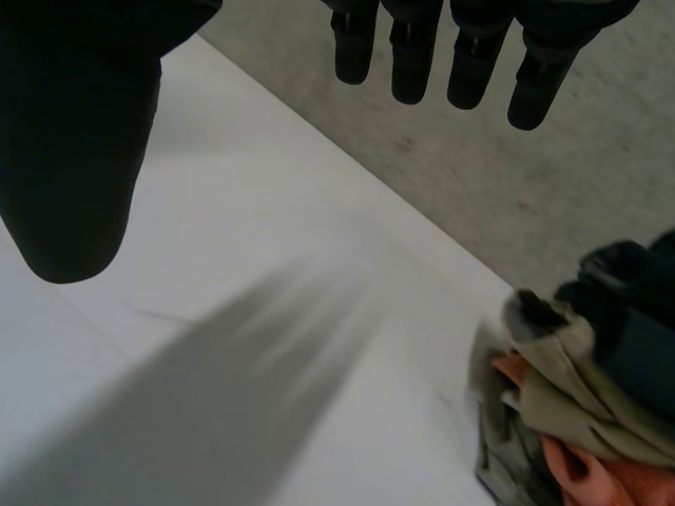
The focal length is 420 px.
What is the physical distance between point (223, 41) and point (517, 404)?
702mm

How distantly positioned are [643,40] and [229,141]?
1.683 feet

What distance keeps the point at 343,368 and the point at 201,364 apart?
0.331 ft

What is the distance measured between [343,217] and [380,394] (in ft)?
0.772

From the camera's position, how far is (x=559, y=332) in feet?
0.853

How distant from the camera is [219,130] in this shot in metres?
0.466

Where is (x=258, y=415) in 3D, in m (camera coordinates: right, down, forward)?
(-0.040, 0.088, 0.219)

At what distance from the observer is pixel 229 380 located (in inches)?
8.86

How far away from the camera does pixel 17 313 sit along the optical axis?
190 mm

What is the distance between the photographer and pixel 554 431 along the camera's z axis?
260mm

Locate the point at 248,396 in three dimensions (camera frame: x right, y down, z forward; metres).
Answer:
(-0.046, 0.080, 0.224)

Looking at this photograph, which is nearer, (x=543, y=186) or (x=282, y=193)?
(x=282, y=193)

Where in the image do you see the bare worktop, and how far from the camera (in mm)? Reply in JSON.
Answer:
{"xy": [244, 265], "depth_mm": 309}

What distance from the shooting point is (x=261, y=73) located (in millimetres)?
704

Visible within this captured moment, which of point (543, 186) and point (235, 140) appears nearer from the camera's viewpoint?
point (235, 140)

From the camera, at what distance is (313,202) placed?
460mm

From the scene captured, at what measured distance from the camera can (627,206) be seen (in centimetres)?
57.1

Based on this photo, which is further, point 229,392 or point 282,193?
point 282,193
